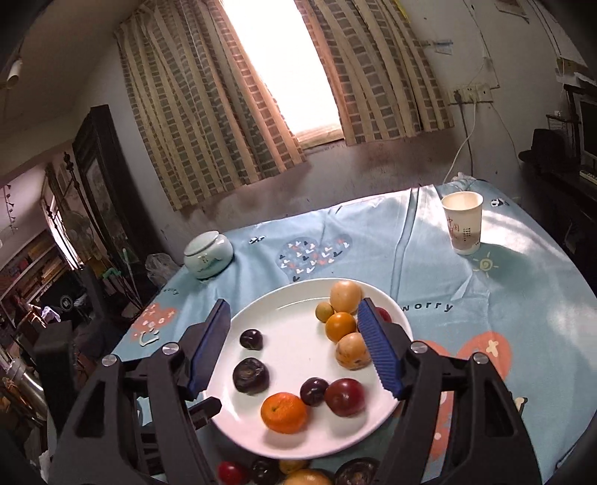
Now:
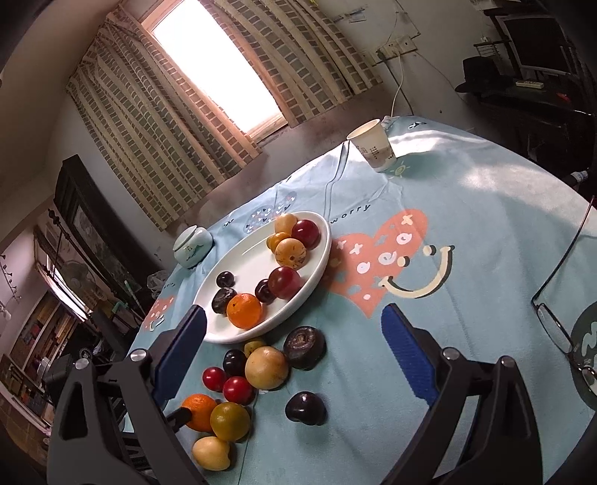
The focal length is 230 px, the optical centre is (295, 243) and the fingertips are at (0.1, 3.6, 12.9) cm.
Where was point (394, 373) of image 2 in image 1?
out of view
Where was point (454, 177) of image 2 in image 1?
[543, 307]
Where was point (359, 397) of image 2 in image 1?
out of view
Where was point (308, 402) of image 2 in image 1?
out of view
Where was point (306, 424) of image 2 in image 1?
out of view
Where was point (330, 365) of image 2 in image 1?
out of view
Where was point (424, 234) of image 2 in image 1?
[507, 377]
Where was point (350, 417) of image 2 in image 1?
out of view
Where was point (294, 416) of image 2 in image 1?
out of view
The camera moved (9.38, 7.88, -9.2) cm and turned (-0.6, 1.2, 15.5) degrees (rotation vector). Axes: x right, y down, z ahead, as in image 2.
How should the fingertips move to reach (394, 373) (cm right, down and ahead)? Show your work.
Same point in image 1: out of view, so can't triangulate
Depth by eye: about 14.1 cm
Right of the camera: about 7.4 cm
Down from the camera: about 9.7 cm
Offset = (right, down, depth) - fingertips = (7.4, 9.7, 14.1) - (0.1, 3.6, 12.9) = (7.3, 6.1, 1.2) cm
Would closing now pinch that exact spot? no
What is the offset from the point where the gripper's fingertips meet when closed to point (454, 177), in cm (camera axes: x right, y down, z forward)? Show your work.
Same point in image 1: (543, 307)
Lens distortion: too large to triangulate
Depth by eye: about 23.7 cm
Right of the camera: about 20.5 cm
Down from the camera: about -8.6 cm
Offset = (right, down, depth) - fingertips = (20.5, -8.6, 23.7) - (0.1, 3.6, 12.9) = (20.4, -12.2, 10.8) cm
Would closing now pinch that exact spot? no
